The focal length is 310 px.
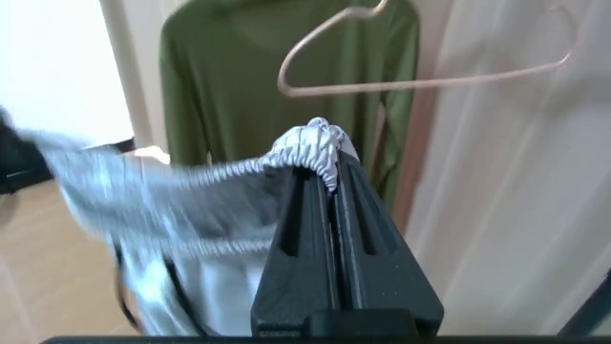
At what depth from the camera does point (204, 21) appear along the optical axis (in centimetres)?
44.1

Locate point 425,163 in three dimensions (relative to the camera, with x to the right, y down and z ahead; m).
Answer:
(0.283, -0.026, 0.722)

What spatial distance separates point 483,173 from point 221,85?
0.551 meters

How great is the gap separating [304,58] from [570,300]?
76.1 cm

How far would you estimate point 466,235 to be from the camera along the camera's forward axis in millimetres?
737

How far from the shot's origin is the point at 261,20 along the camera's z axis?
1.503ft

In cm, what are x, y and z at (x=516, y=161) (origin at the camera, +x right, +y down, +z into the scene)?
(41.5, -2.6, 60.1)

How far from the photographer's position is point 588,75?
0.482 metres

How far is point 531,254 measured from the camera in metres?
0.673

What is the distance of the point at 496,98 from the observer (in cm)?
57.2

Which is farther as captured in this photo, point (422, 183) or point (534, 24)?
point (422, 183)

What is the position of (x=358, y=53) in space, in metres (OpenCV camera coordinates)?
(0.101, -0.226, 0.573)

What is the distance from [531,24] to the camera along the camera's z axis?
0.493 metres

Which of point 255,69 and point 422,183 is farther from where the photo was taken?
point 422,183

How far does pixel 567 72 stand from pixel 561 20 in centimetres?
8.1

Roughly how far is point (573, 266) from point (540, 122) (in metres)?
0.320

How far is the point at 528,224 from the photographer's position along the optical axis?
2.125 ft

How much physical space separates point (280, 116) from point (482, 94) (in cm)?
38.4

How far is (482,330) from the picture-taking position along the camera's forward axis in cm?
85.0

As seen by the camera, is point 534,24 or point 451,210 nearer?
point 534,24

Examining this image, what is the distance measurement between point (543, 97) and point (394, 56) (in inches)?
10.52
